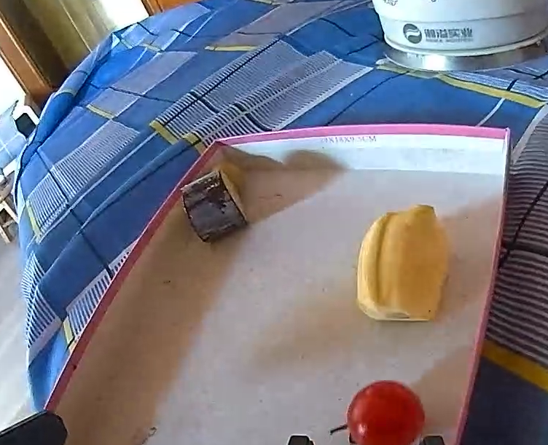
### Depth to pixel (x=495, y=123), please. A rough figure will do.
around 25 centimeters

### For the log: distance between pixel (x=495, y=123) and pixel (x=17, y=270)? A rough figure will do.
around 192 centimeters

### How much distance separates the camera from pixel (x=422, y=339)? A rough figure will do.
around 17 centimeters

